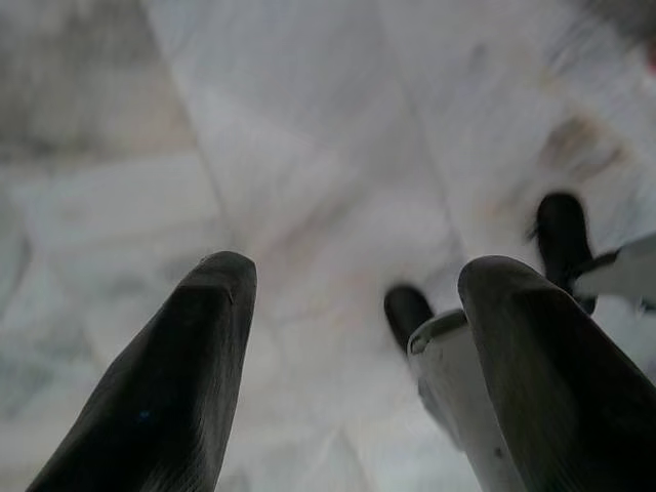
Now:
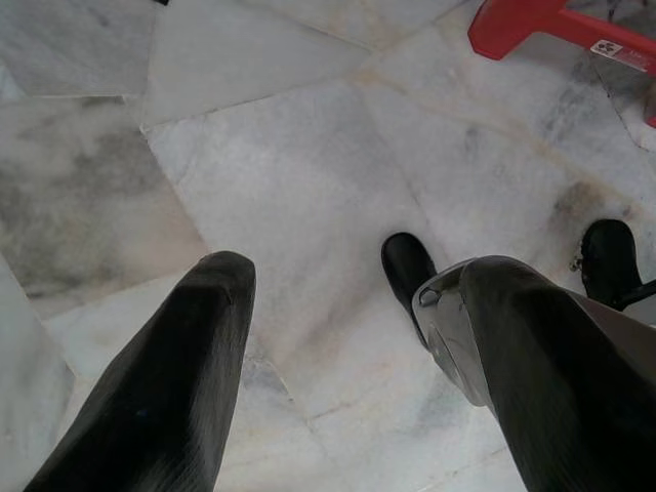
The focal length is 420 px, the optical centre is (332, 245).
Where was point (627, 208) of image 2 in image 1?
[617, 149]
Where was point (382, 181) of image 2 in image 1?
[382, 88]
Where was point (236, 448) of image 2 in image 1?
hidden
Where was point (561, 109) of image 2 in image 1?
[568, 41]
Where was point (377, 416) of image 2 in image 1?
[344, 328]
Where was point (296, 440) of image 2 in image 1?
[258, 343]
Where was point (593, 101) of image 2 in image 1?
[602, 37]
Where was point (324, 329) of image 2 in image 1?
[302, 231]
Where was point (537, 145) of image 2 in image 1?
[540, 74]
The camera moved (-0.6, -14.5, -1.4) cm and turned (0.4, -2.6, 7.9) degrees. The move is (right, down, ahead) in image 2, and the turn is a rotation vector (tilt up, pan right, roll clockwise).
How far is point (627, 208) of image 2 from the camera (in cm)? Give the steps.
Same point in image 1: (617, 149)
Lens distortion: small
Without the rotation = (617, 149) rotated by (-0.4, 2.6, -7.9) degrees = (629, 108)
Parallax in y = 108 − 208 = -100 px
Pixels from centre = 108 − 245 = -137 px
Depth = (focal length × move down − pixels from centre × move ahead) / parallax = (420 × (-14.5) − (-137) × (-1.4)) / (-100) = (-6090 − 191.8) / (-100) = -6281.8 / (-100) = 62.8 cm
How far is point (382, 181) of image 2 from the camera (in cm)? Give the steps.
Same point in image 1: (382, 88)
Lens distortion: small
Without the rotation = (382, 88) rotated by (-0.4, 2.6, -7.9) degrees = (379, 84)
Parallax in y = 84 − 181 = -97 px
Pixels from centre = 84 − 245 = -161 px
Depth = (focal length × move down − pixels from centre × move ahead) / parallax = (420 × (-14.5) − (-161) × (-1.4)) / (-97) = (-6090 − 225.4) / (-97) = -6315.4 / (-97) = 65.1 cm
